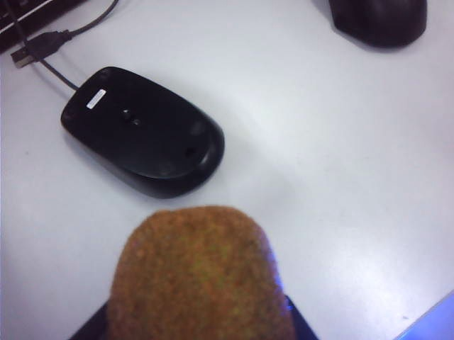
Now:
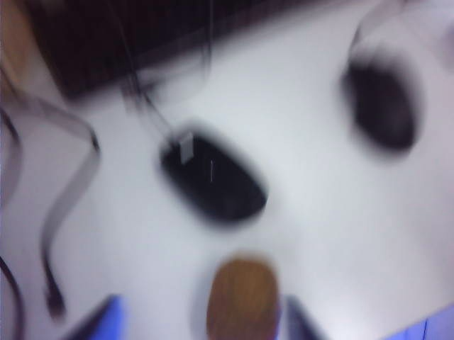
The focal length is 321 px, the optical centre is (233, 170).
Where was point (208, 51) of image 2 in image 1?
out of view
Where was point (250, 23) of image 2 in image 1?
out of view
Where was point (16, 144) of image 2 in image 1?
out of view
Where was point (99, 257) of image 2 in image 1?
[4, 272]
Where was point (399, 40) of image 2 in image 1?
out of view
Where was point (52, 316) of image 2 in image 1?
out of view
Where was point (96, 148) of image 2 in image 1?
out of view
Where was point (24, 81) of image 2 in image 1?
out of view
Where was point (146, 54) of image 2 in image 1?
out of view
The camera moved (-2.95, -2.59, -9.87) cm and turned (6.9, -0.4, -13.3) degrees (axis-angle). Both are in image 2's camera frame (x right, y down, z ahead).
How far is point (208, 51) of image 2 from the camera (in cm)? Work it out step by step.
Match in image 1: out of view, so can't triangulate
Depth ≈ 37.5 cm
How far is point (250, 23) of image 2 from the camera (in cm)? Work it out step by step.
Match in image 1: out of view, so can't triangulate
Depth ≈ 38.7 cm
